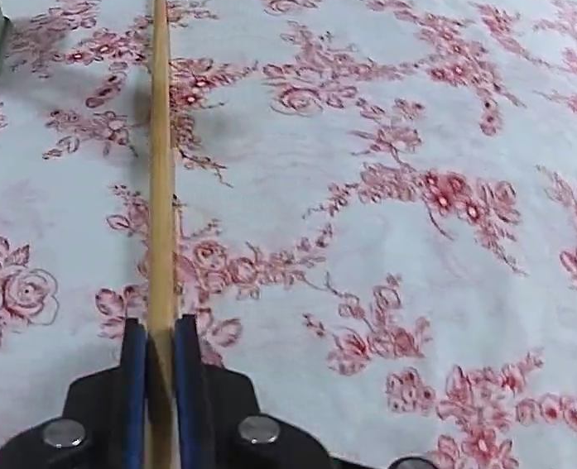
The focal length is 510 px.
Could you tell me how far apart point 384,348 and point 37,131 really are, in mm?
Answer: 143 mm
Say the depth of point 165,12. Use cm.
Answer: 22.0 cm
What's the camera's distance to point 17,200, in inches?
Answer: 5.9 in
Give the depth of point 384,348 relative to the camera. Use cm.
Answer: 13.6 cm
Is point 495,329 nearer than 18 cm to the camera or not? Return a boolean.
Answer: true
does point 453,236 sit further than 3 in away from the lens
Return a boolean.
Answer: true
